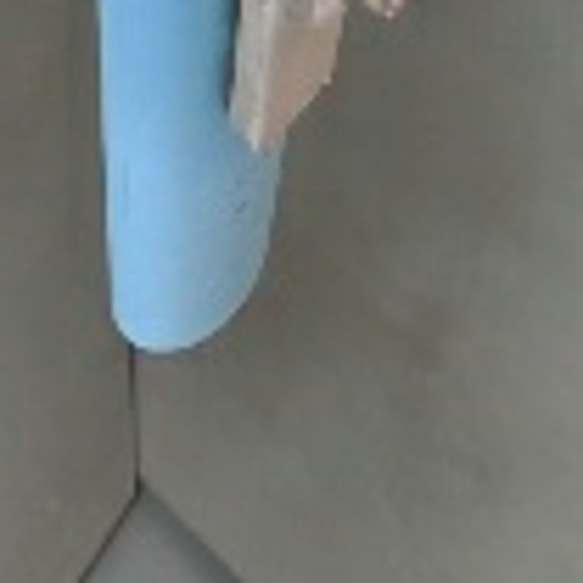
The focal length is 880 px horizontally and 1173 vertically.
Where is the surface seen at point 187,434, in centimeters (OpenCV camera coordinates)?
(-3.7, 3.7, 31.0)

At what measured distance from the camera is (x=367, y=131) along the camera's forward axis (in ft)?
0.93

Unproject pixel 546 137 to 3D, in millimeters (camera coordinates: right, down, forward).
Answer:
(72, -34, 265)

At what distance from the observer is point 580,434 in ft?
0.88

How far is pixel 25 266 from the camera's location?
28.6 cm

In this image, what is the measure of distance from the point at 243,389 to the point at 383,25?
10.1 centimetres

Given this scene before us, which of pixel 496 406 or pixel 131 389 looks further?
pixel 131 389

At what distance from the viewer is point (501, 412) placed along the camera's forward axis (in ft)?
0.90

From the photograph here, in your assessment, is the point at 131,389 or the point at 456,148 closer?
the point at 456,148

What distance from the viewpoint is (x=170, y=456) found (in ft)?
1.03

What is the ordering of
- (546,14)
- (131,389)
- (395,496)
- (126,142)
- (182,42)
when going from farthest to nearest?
1. (131,389)
2. (395,496)
3. (546,14)
4. (126,142)
5. (182,42)

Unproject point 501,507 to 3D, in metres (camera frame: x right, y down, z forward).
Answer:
(0.060, 0.047, 0.275)

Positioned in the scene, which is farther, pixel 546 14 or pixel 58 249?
pixel 58 249

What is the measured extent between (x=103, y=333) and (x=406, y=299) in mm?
105

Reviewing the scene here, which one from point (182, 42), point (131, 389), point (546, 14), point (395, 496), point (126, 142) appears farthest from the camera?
point (131, 389)

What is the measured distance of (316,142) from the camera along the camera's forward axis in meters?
0.29

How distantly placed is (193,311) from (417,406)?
11.4 cm

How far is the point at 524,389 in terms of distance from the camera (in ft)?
0.89

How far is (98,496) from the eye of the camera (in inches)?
12.12

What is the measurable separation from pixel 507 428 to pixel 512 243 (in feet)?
0.13

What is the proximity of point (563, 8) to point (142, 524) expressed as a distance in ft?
0.62

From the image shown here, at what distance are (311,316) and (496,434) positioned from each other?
0.06 metres

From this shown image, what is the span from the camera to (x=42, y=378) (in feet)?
0.96
